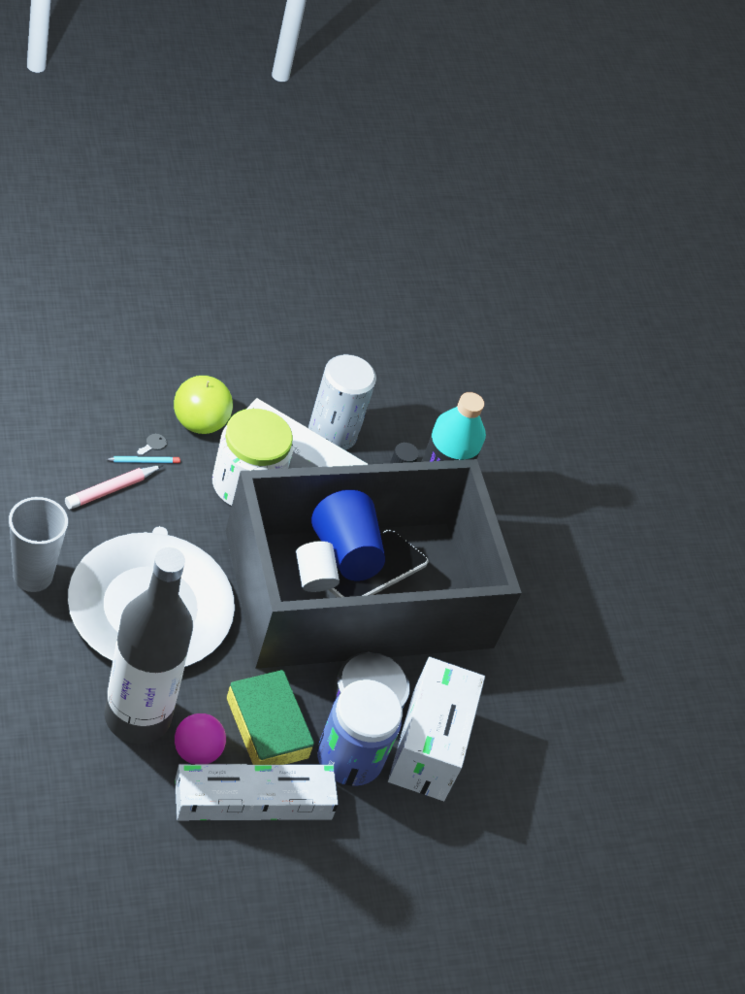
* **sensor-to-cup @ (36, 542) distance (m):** 1.85
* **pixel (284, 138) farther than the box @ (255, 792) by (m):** 0.73
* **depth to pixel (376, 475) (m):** 2.01
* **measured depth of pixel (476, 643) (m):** 2.01
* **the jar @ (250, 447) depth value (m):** 2.01
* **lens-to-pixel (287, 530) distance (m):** 2.06
